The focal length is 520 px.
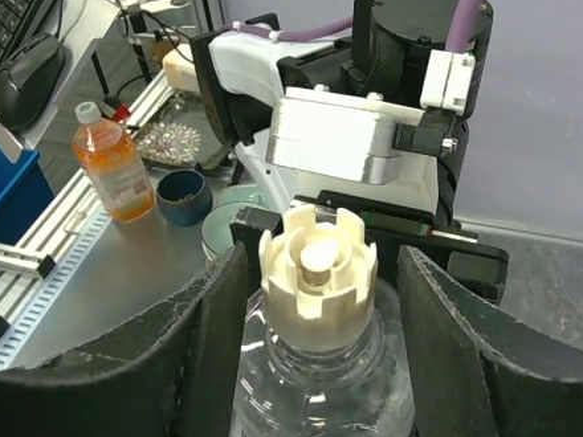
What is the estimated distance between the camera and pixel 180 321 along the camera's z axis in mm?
95

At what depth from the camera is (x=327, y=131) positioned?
0.540 feet

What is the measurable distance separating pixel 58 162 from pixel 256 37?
2.002 m

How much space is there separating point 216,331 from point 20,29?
0.581 m

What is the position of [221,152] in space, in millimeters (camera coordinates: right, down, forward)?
(-122, -117, 925)

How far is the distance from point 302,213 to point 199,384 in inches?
2.36

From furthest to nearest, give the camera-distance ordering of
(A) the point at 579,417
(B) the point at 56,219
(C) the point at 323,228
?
(B) the point at 56,219 → (C) the point at 323,228 → (A) the point at 579,417

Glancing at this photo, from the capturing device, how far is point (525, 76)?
2.120 feet

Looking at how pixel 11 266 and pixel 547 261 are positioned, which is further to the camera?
pixel 11 266

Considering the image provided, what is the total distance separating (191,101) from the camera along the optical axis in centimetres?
105.0

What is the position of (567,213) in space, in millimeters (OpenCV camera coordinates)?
(441, -7, 794)

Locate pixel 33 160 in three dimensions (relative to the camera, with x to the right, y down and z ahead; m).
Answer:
(-0.734, -0.167, 1.522)

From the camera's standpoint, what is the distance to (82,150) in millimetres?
768

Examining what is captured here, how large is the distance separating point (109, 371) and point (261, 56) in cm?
37.5

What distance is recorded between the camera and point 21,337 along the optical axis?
750 mm

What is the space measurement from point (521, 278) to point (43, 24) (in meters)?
0.693

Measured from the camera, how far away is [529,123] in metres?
0.698

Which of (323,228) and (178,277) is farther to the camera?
(178,277)

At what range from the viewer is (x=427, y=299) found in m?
0.106

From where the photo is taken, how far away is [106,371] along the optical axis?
6.9cm

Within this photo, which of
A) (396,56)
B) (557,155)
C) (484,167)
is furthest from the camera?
(484,167)

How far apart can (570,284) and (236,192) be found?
20.48 inches
